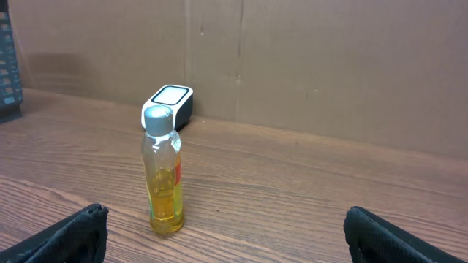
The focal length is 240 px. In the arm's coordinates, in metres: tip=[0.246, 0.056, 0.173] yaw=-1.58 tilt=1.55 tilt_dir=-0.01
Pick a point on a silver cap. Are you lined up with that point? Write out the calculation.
Silver cap: pixel (158, 113)
Spot straight below the gripper: below the picture
Error right in the picture ≈ -0.078 m
Error up in the picture ≈ 0.166 m
Picture right, in the arm's axes = (cos(yaw), sin(yaw)) = (cos(-1.58), sin(-1.58)) = (-0.009, -1.000)
Picture up, in the arm's axes = (-sin(yaw), cos(yaw)) = (1.000, -0.009)
Move = error right × picture right + error up × picture up = -0.078 × (-0.009, -1.000) + 0.166 × (1.000, -0.009) = (0.167, 0.077) m
Target = tip + move = (0.246, 0.056) + (0.167, 0.077) = (0.413, 0.133) m
Distance to move = √(0.167² + 0.077²) = 0.184 m
Lined up (within 0.02 m)? 0.184 ≥ 0.02, so no
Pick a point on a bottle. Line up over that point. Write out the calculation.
Bottle: pixel (161, 145)
Spot straight below the gripper: below the picture
Error right in the picture ≈ -0.074 m
Error up in the picture ≈ 0.159 m
Picture right, in the arm's axes = (cos(yaw), sin(yaw)) = (cos(-1.58), sin(-1.58)) = (-0.009, -1.000)
Picture up, in the arm's axes = (-sin(yaw), cos(yaw)) = (1.000, -0.009)
Move = error right × picture right + error up × picture up = -0.074 × (-0.009, -1.000) + 0.159 × (1.000, -0.009) = (0.160, 0.073) m
Target = tip + move = (0.246, 0.056) + (0.160, 0.073) = (0.406, 0.129) m
Distance to move = √(0.160² + 0.073²) = 0.176 m
Lined up before moving (within 0.02 m)? 0.176 ≥ 0.02, so no
